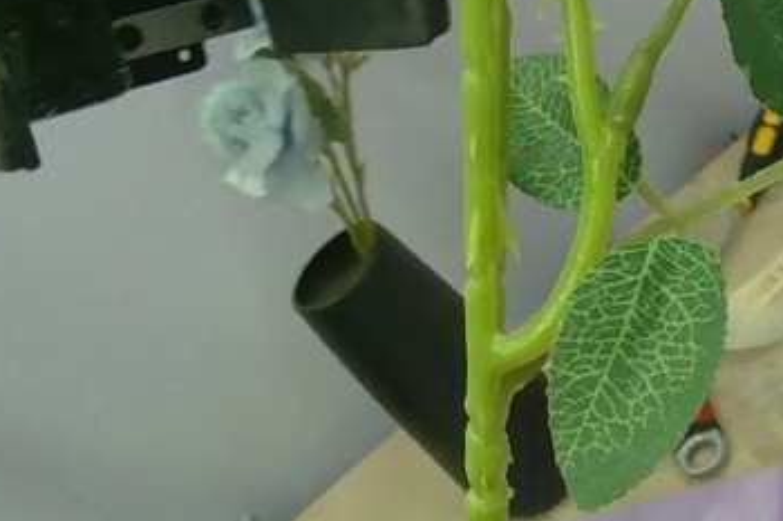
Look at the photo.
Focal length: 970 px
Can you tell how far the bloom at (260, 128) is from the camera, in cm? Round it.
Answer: 45cm from the camera.
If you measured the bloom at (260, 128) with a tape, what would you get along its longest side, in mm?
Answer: Maybe 68mm.
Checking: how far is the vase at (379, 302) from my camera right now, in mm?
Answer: I'd estimate 543mm.
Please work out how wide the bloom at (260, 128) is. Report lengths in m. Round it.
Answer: Looks like 0.05m.
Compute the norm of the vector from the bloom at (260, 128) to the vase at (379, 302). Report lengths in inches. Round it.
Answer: approx 5in
